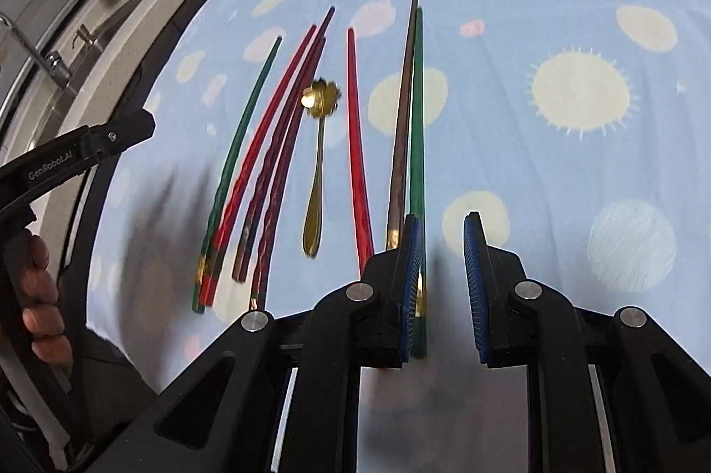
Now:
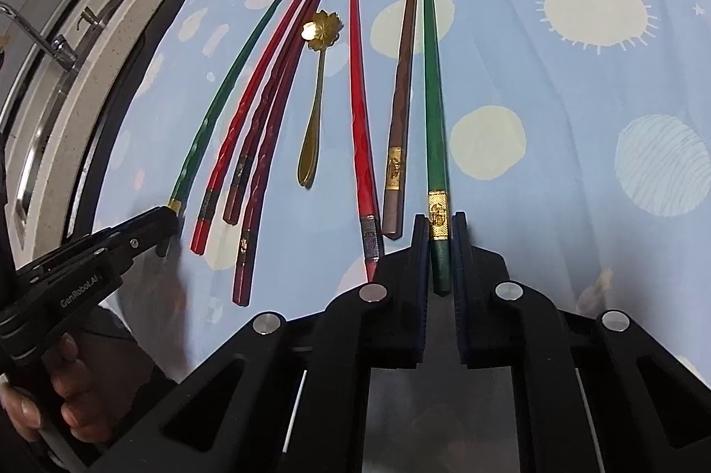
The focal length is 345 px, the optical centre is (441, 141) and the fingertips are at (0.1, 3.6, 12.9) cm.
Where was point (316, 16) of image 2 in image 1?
[315, 83]
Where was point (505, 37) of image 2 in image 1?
[495, 121]
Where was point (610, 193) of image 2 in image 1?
[581, 274]
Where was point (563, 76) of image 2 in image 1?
[547, 163]
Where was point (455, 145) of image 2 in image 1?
[446, 229]
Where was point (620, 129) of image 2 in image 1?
[594, 215]
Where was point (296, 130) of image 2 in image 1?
[298, 202]
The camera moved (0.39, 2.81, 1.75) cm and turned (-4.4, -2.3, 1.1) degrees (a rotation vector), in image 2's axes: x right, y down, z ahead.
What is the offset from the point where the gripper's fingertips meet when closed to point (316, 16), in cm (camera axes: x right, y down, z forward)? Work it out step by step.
Match in image 1: (315, 83)
Lens distortion: too large to triangulate
Estimated depth ≈ 20.5 cm
Right of the camera ≈ -8.2 cm
Down from the camera ≈ -8.2 cm
From the fingertips = (right, down, depth) − fingertips = (-8.2, -8.2, 20.5) − (0.1, 3.6, 12.9) = (-8.3, -11.8, 7.6) cm
Would closing now pinch that exact spot? no
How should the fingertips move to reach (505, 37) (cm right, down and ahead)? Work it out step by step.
Match in image 1: (495, 121)
Lens distortion: too large to triangulate
Estimated depth ≈ 17.3 cm
Right of the camera ≈ 3.4 cm
Down from the camera ≈ -5.4 cm
From the fingertips = (right, down, depth) − fingertips = (3.4, -5.4, 17.3) − (0.1, 3.6, 12.9) = (3.3, -9.0, 4.4) cm
Would closing now pinch that exact spot? no
